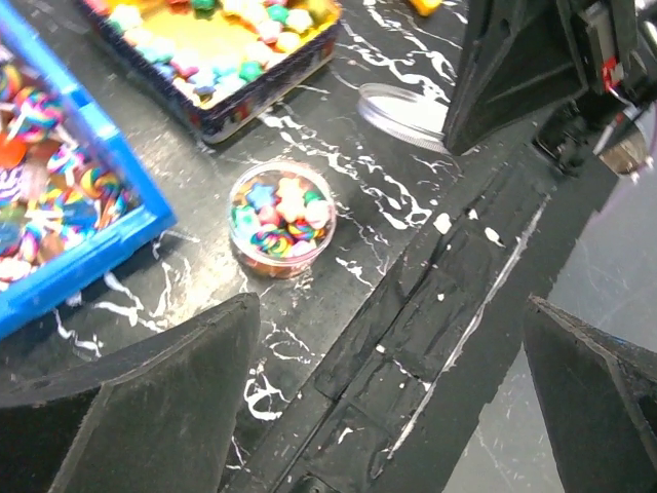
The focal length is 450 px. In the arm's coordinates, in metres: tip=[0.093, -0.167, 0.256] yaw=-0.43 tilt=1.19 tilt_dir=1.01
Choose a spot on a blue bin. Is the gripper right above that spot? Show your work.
Blue bin: at (33, 297)
Spot straight below the gripper: (299, 352)
Gap right in the image ~ -0.178 m
Gap up in the image ~ 0.025 m
Image right, in the arm's axes = (cos(yaw), sin(yaw)) = (cos(-0.43), sin(-0.43)) = (0.909, -0.417)
Image up, in the arm's axes = (-sin(yaw), cos(yaw)) = (0.417, 0.909)
Move = gap right * image right + gap up * image up = -0.178 * (0.909, -0.417) + 0.025 * (0.417, 0.909) = (-0.151, 0.097) m
Target = tip + move = (0.093, -0.167) + (-0.151, 0.097) = (-0.058, -0.070) m
Distance to move = sqrt((-0.151)**2 + 0.097**2) = 0.179 m
Lined up (within 0.02 m)? 0.179 >= 0.02, so no
